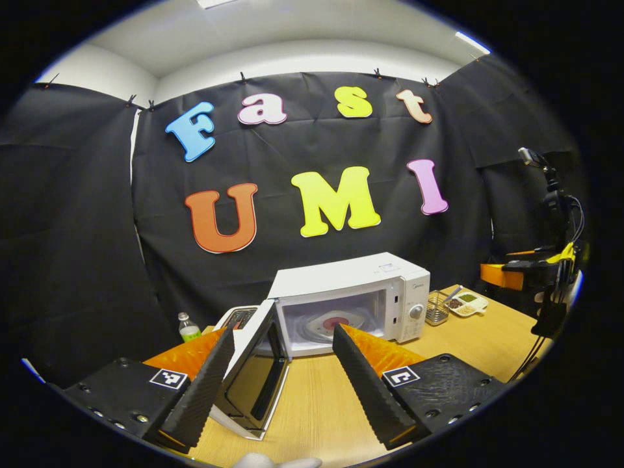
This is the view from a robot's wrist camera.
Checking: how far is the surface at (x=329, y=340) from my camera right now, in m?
~0.503 meters.
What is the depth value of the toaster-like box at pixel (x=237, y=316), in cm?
~49.9 centimeters.
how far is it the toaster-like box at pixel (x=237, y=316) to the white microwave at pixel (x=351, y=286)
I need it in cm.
~32.0 centimeters.
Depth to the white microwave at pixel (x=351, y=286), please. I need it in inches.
~17.1 inches.
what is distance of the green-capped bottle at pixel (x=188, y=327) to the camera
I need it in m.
~0.428 meters.
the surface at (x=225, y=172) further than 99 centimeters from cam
No.
